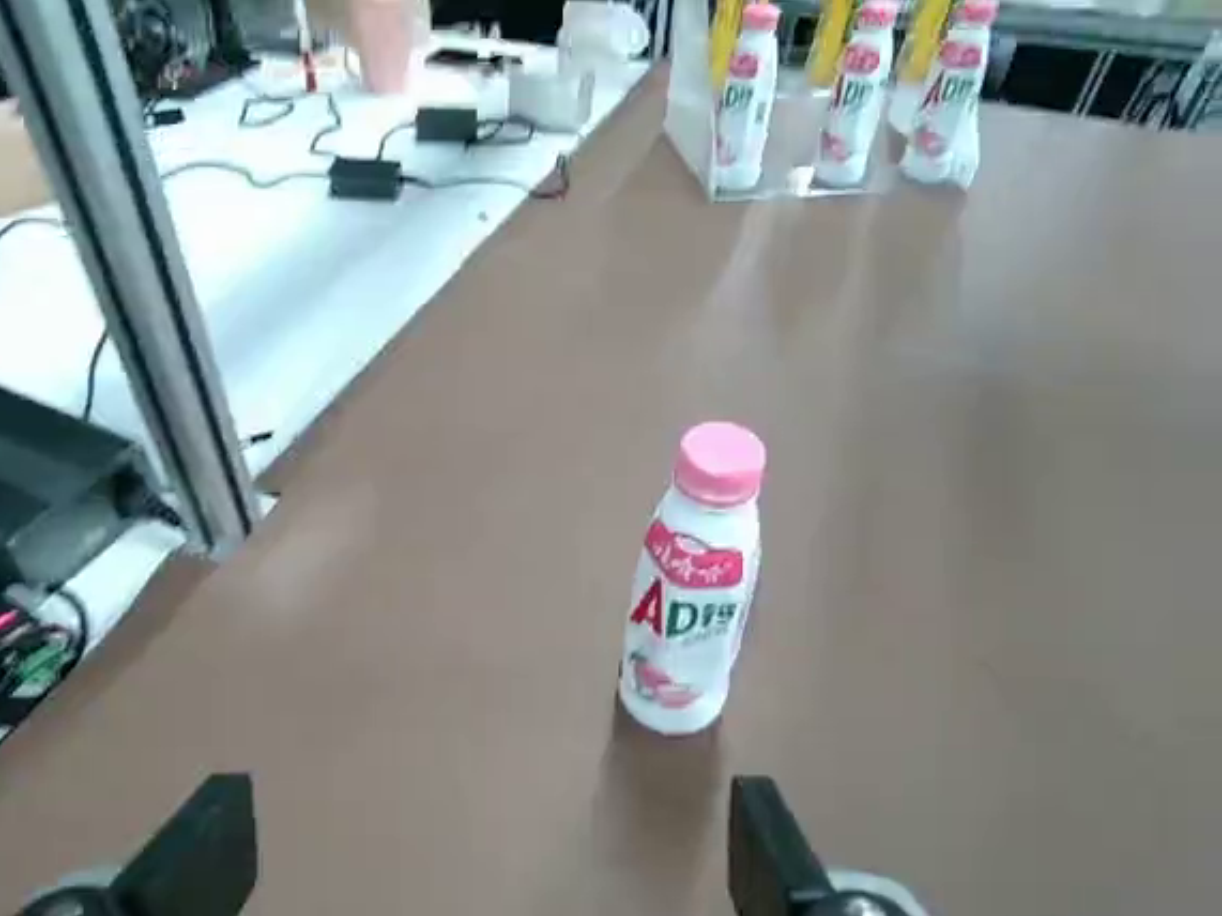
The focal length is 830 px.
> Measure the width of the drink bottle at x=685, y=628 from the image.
6.1 centimeters.
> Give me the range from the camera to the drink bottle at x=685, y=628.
42.7 centimeters.
